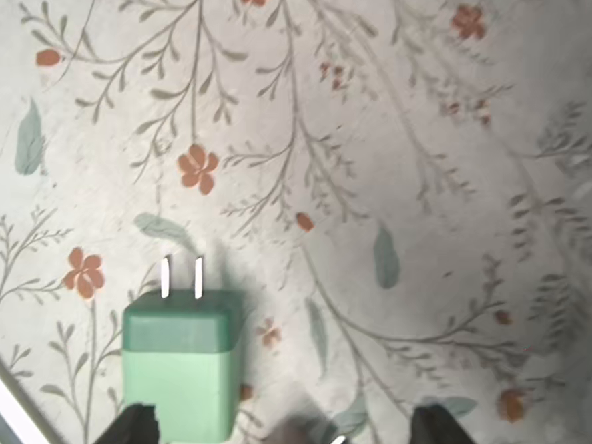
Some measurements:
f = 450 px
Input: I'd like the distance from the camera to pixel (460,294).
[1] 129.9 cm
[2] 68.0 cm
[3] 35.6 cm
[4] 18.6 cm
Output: 4
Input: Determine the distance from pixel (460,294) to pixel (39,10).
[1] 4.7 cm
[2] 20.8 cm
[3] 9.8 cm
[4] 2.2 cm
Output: 2
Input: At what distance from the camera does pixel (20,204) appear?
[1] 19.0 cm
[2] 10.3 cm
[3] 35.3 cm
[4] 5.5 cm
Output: 1
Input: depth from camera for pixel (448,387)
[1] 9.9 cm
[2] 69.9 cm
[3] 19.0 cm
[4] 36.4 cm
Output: 3
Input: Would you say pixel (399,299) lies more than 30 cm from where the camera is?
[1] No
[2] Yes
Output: 1
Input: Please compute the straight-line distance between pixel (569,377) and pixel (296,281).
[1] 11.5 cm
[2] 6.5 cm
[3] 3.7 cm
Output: 1
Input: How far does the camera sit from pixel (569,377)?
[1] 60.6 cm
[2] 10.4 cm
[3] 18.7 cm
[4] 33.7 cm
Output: 3
